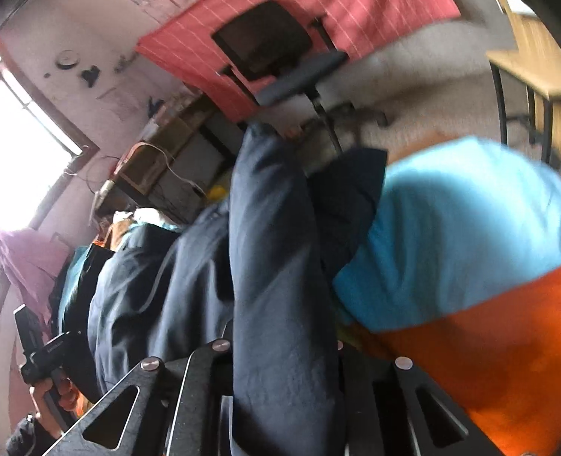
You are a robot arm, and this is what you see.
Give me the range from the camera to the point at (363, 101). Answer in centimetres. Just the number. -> 135.2
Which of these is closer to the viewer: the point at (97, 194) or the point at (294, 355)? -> point at (294, 355)
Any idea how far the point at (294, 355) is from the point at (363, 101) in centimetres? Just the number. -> 167.5
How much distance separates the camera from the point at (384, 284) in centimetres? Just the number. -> 18.4
